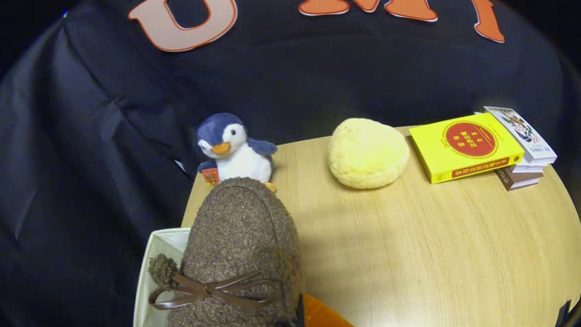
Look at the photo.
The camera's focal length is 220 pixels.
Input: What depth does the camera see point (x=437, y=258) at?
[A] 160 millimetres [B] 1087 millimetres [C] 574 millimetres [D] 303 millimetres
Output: D
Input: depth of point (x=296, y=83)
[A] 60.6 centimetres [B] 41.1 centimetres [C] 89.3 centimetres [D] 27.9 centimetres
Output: A
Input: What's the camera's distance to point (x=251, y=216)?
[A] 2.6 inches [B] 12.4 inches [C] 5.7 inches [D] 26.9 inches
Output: C
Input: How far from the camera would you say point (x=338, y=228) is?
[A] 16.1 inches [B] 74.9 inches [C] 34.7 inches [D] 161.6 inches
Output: A
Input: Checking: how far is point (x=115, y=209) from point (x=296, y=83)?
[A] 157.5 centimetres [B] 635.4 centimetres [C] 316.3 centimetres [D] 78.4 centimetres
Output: D
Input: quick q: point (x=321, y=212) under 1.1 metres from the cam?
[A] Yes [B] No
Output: A
